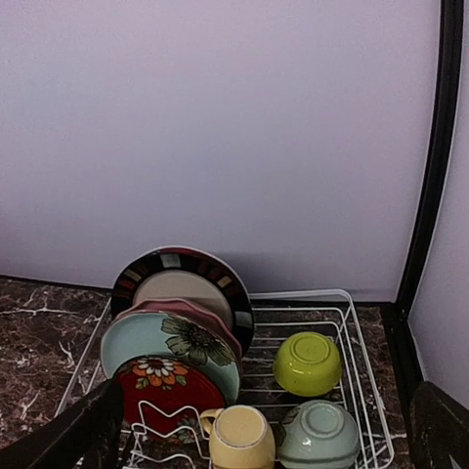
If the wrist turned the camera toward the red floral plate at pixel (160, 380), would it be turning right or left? left
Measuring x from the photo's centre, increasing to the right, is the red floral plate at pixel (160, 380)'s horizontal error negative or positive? negative
